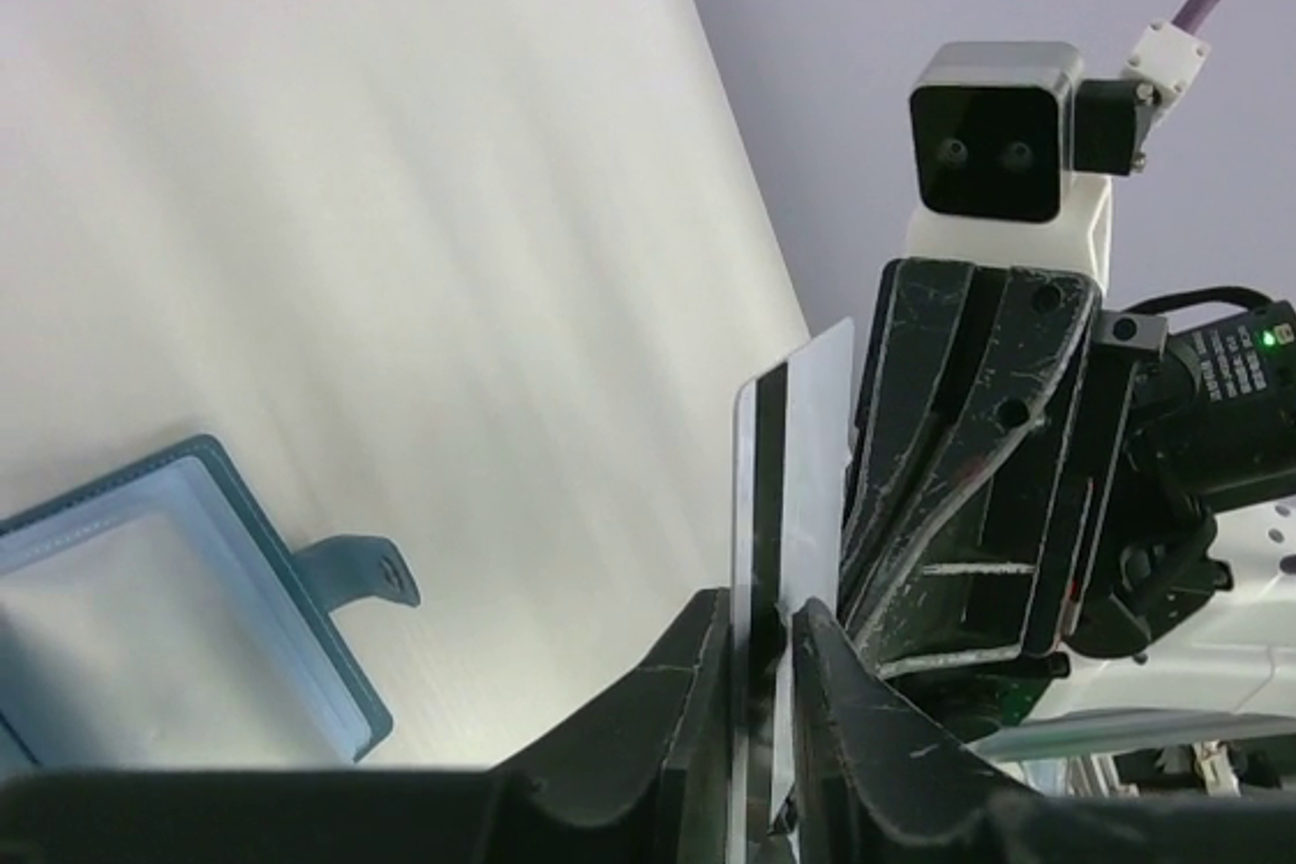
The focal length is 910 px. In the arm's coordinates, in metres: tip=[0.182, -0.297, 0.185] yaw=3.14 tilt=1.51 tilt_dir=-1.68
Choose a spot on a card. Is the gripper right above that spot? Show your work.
Card: at (788, 490)
Spot straight below the gripper: (197, 755)
Offset right in the picture ≈ -0.013 m (measured in the arm's xy plane; from this camera angle, the point appears right of the landing spot)
Offset up in the picture ≈ 0.014 m
Picture right, in the arm's axes = (cos(yaw), sin(yaw)) = (cos(3.14), sin(3.14)) = (-1.000, 0.002)
Picture up, in the arm's axes = (-sin(yaw), cos(yaw)) = (-0.002, -1.000)
Move = offset right · picture right + offset up · picture up = -0.013 · (-1.000, 0.002) + 0.014 · (-0.002, -1.000) = (0.013, -0.014) m
Goal = tip + move = (0.182, -0.297) + (0.013, -0.014) = (0.195, -0.311) m
Length of the move = √(0.013² + (-0.014)²) = 0.019 m
Lined up (within 0.02 m)? 0.019 < 0.02, so yes
